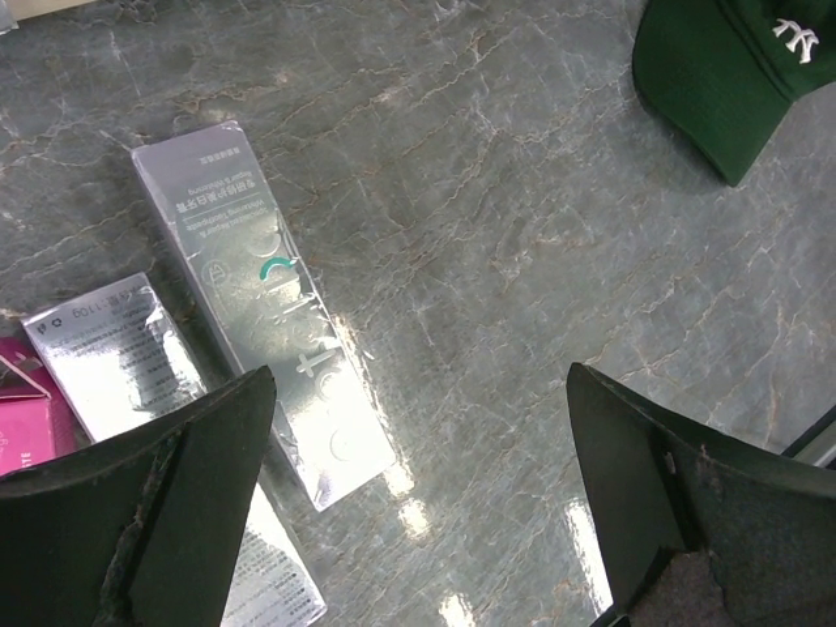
What's the distance from the claw tips to the red toothpaste box located at (35, 414)? Give it in centimetres. Number only.
=> 14.3
How far off are the gripper fingertips from the silver toothpaste box located at (225, 227)? Give it in centimetres. Number only.
=> 11.5
my fingertips and the green cap located at (721, 65): how far apart? Give it in centimetres. Number only.
=> 34.3
